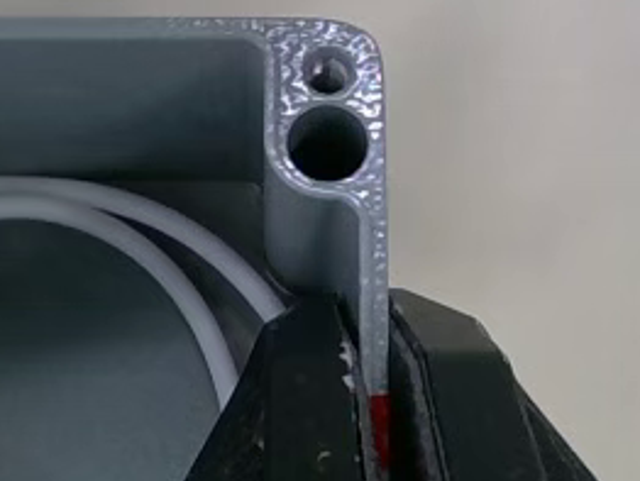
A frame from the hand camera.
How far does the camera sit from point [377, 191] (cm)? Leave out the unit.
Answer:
8.3
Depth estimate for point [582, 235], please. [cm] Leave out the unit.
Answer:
12.7
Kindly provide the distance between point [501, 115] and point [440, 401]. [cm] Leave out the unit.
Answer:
6.7
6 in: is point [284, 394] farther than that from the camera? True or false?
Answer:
False
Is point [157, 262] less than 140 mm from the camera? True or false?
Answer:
True
